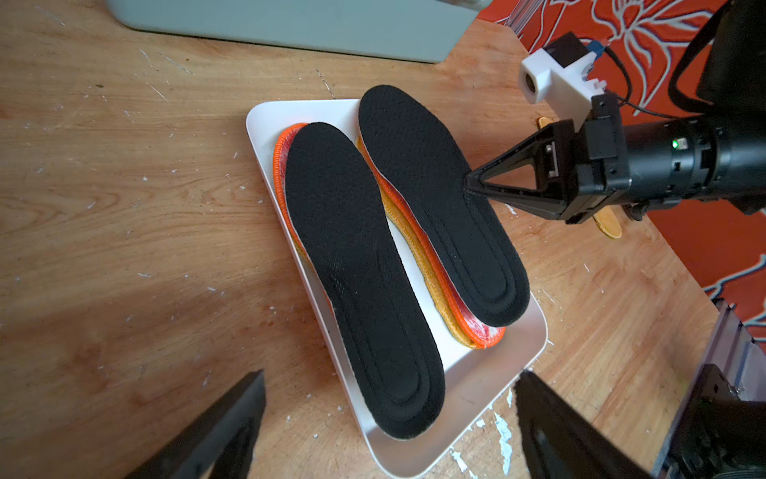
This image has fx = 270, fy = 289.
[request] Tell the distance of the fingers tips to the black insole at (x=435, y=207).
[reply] 7.1 inches
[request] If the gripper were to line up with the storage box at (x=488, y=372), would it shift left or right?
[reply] right
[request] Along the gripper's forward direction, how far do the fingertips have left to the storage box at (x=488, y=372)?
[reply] 3.5 inches
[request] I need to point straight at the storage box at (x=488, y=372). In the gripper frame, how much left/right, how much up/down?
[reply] right 3.4 inches and down 4.4 inches
